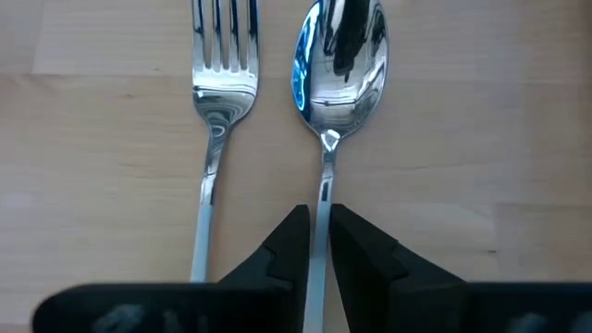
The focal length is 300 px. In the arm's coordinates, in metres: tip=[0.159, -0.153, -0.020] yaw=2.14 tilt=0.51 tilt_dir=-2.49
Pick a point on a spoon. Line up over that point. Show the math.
Spoon: at (342, 46)
Going straight down, the gripper lands at: (323, 216)
Error right in the picture ≈ 0.008 m
Error up in the picture ≈ 0.063 m
Picture right, in the arm's axes = (cos(yaw), sin(yaw)) = (cos(2.14), sin(2.14)) = (-0.539, 0.842)
Picture up, in the arm's axes = (-sin(yaw), cos(yaw)) = (-0.842, -0.539)
Move = error right × picture right + error up × picture up = 0.008 × (-0.539, 0.842) + 0.063 × (-0.842, -0.539) = (-0.057, -0.027) m
New position = tip + move = (0.159, -0.153) + (-0.057, -0.027) = (0.102, -0.180) m
Length of the move = √((-0.057)² + (-0.027)²) = 0.063 m
Lined up before the move (within 0.02 m)? 0.063 ≥ 0.02, so no
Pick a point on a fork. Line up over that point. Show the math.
Fork: at (225, 83)
Going straight down, the gripper lands at: (323, 216)
Error right in the picture ≈ -0.037 m
Error up in the picture ≈ 0.051 m
Picture right, in the arm's axes = (cos(yaw), sin(yaw)) = (cos(2.14), sin(2.14)) = (-0.539, 0.842)
Picture up, in the arm's axes = (-sin(yaw), cos(yaw)) = (-0.842, -0.539)
Move = error right × picture right + error up × picture up = -0.037 × (-0.539, 0.842) + 0.051 × (-0.842, -0.539) = (-0.023, -0.059) m
New position = tip + move = (0.159, -0.153) + (-0.023, -0.059) = (0.136, -0.212) m
Length of the move = √((-0.023)² + (-0.059)²) = 0.063 m
Lined up before the move (within 0.02 m)? 0.063 ≥ 0.02, so no
